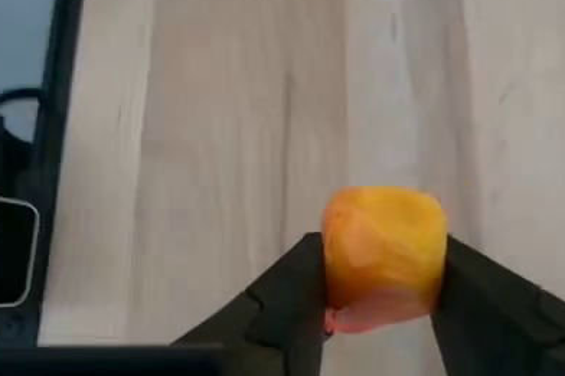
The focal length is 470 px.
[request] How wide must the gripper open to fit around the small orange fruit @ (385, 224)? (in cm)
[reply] 2.3 centimeters
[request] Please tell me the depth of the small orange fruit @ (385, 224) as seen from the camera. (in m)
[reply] 0.088 meters
